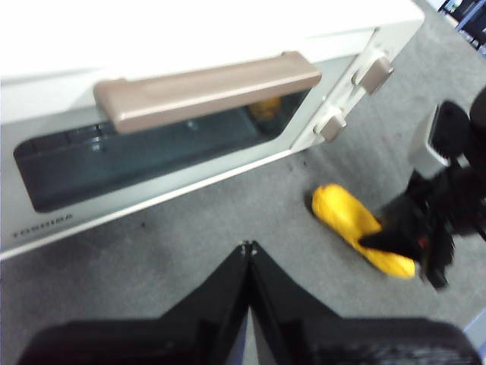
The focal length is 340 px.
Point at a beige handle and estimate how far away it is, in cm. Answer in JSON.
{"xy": [137, 106], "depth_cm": 16.4}
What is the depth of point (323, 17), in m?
0.240
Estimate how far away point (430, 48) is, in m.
0.712
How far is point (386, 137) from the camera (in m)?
0.521
